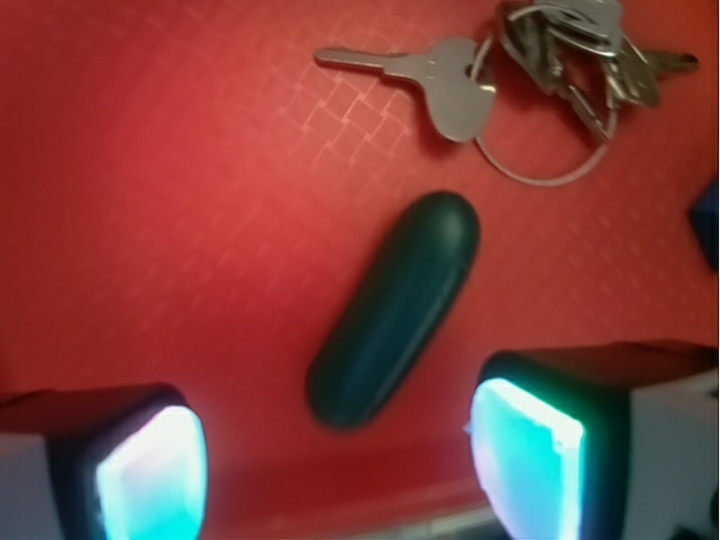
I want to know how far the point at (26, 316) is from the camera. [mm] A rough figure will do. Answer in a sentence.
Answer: The picture puts the point at (26, 316) at a depth of 114 millimetres.
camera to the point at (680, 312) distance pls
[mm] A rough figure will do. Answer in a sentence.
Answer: The camera's distance to the point at (680, 312) comes out to 127 millimetres.
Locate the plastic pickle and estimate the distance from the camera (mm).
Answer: (394, 307), 98 millimetres
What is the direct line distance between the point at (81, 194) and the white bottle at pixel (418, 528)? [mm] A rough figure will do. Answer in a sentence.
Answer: No white bottle in view, so I can't say.
